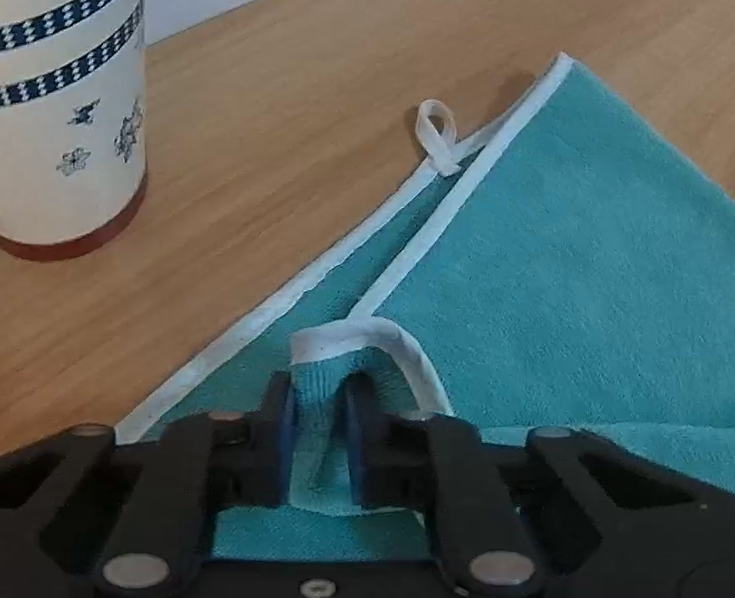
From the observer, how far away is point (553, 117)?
240 mm

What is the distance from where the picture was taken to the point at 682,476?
0.257 ft

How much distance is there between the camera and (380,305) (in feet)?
0.629

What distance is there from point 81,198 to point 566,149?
17.7 cm

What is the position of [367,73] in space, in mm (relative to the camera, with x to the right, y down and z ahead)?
(1, -91, 243)

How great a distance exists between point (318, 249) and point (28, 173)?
96 millimetres

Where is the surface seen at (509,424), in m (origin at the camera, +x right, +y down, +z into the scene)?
(0.042, 0.038, 0.181)

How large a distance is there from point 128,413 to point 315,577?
12.9 centimetres

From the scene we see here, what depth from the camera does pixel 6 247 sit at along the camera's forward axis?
182 mm

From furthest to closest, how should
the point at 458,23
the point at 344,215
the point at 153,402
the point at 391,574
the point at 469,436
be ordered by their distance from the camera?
the point at 458,23 → the point at 344,215 → the point at 153,402 → the point at 469,436 → the point at 391,574

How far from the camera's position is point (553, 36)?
0.899ft

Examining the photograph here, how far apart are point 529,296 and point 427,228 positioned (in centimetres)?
4.1

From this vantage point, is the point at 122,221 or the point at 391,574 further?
the point at 122,221

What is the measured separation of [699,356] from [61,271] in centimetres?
22.1

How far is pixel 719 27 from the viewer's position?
0.309 meters

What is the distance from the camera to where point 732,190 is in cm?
24.7

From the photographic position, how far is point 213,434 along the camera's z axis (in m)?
0.096

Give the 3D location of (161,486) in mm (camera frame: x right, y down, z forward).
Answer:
(-26, 25, 76)

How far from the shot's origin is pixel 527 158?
228 mm

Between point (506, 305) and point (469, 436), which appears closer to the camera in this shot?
point (469, 436)

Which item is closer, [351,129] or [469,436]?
[469,436]

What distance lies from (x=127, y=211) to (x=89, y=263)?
0.070ft

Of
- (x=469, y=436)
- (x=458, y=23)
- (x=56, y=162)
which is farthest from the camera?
(x=458, y=23)
